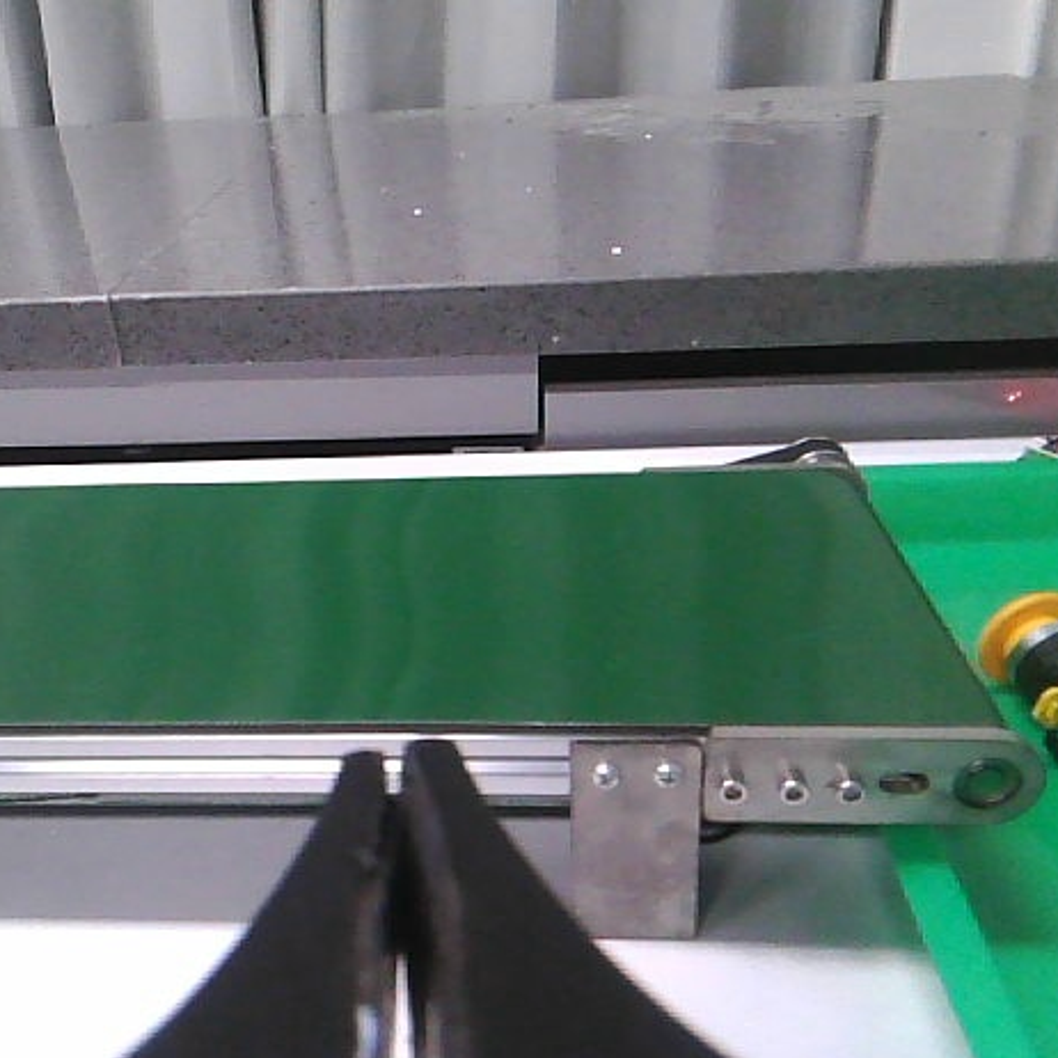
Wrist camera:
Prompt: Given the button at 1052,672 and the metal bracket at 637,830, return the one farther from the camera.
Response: the button

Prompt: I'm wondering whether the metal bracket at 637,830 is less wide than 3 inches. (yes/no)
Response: yes

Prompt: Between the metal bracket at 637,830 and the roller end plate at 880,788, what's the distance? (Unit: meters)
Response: 0.061 meters

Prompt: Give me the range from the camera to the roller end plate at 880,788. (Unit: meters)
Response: 0.286 meters

